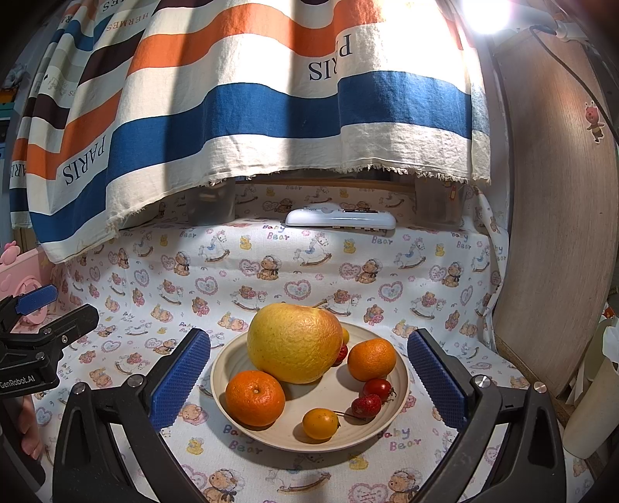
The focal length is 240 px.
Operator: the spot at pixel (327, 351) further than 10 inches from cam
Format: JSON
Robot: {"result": false}
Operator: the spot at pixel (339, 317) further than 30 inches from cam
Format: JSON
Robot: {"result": false}
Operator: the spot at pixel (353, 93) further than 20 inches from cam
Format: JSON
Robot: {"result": false}
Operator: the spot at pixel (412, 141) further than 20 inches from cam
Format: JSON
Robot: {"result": false}
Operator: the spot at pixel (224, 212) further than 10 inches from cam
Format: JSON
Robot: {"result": true}
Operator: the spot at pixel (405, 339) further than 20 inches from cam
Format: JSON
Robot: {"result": false}
